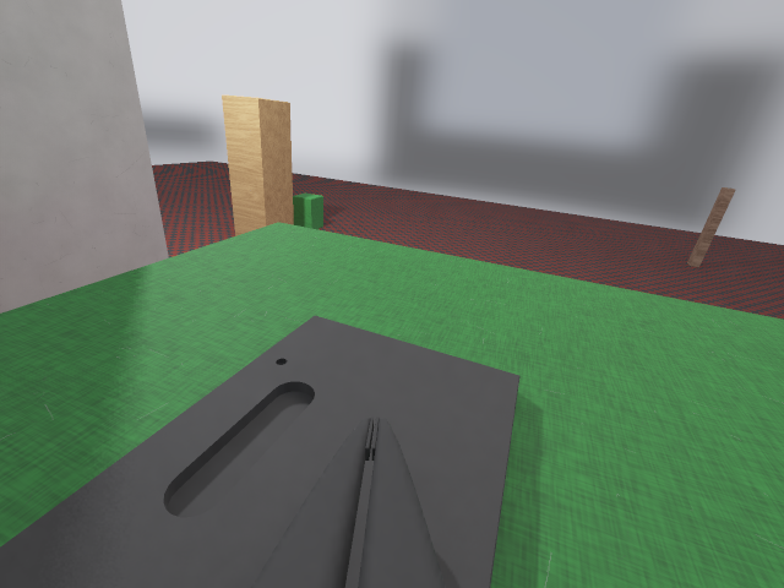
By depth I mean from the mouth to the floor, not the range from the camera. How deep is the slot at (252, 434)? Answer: ~0.7 centimetres
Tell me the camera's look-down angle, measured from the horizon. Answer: ~25°
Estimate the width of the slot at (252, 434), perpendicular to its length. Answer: ~2.2 centimetres
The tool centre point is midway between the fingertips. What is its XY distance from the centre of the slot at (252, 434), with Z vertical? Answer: ~5.5 centimetres
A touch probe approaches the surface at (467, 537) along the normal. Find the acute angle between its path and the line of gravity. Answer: ~0°
